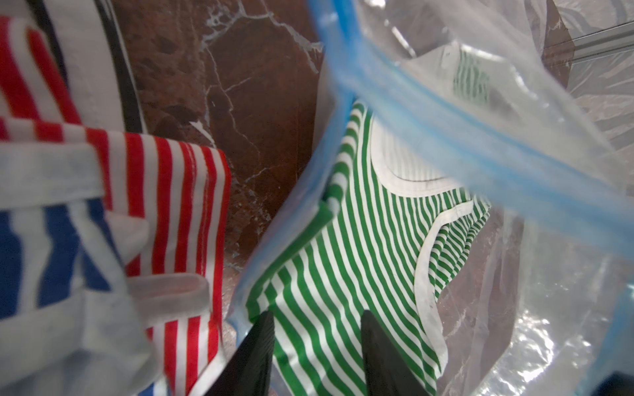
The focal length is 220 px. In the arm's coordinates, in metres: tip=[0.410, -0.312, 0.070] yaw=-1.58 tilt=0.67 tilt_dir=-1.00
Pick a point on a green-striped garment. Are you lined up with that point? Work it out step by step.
Green-striped garment: at (348, 268)
Where the gripper would land if lowered vertically: (277, 282)
Offset right in the image ≈ 0.053 m
Offset up in the image ≈ -0.005 m (measured parallel to the ground, though from here the point appears above the landing spot)
Image right, in the arm's axes = (cos(yaw), sin(yaw)) = (cos(-1.58), sin(-1.58)) = (-0.009, -1.000)
Image up, in the arm's axes = (-sin(yaw), cos(yaw)) = (1.000, -0.009)
Move = offset right × image right + offset up × image up = 0.053 × (-0.009, -1.000) + (-0.005) × (1.000, -0.009) = (-0.005, -0.053) m
Goal = tip + move = (0.410, -0.312) + (-0.005, -0.053) = (0.405, -0.365) m
Length of the move = √((-0.005)² + (-0.053)²) = 0.053 m
Lined up (within 0.02 m)? 0.053 ≥ 0.02, so no
